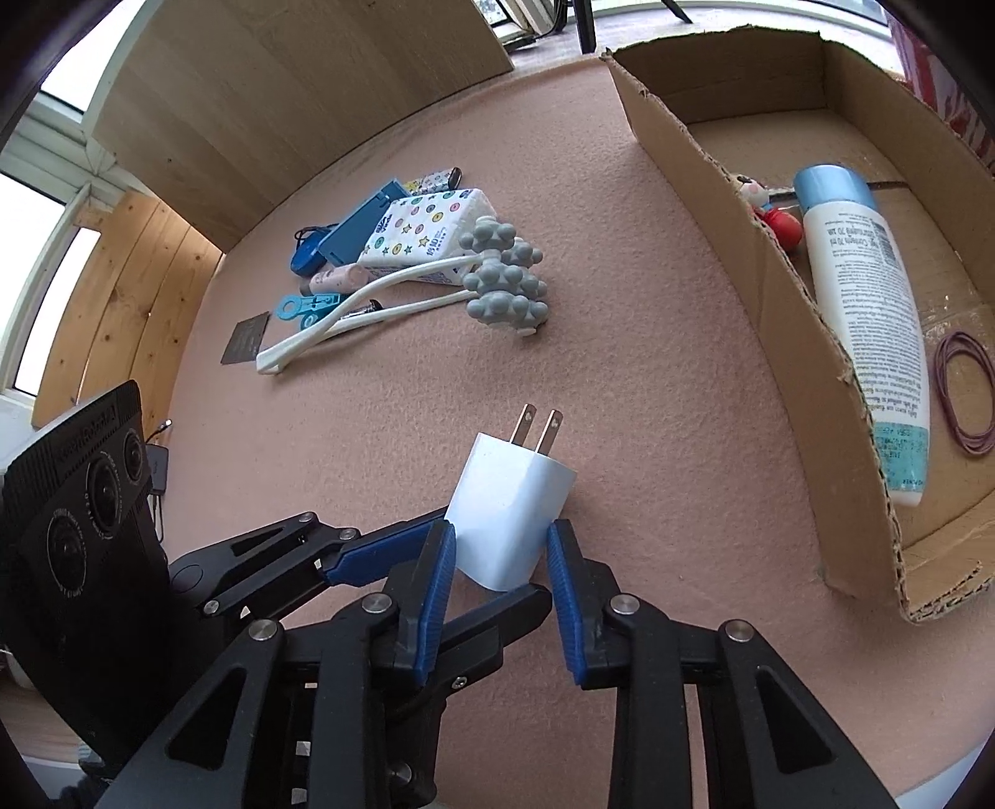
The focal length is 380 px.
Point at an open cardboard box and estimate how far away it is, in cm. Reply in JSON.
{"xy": [778, 280], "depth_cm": 7.8}
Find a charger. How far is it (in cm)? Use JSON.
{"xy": [510, 498], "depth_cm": 11.4}
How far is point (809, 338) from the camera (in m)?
0.072
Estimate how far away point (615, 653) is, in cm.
6.5
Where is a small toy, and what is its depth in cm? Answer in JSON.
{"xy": [778, 218], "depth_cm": 10.6}
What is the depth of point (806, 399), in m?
0.087
